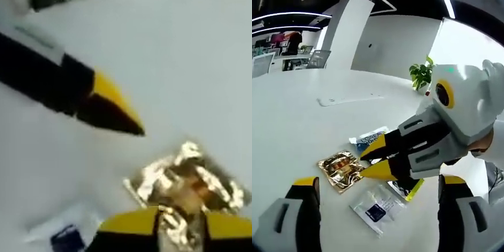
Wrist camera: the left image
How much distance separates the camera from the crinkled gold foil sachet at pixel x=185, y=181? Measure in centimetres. 16.1
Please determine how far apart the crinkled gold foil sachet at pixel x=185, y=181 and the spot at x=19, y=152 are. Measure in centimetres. 13.3
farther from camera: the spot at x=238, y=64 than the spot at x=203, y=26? no
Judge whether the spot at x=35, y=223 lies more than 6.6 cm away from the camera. yes
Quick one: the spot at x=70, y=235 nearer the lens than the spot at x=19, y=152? yes
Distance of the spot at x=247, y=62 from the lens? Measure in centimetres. 24.7
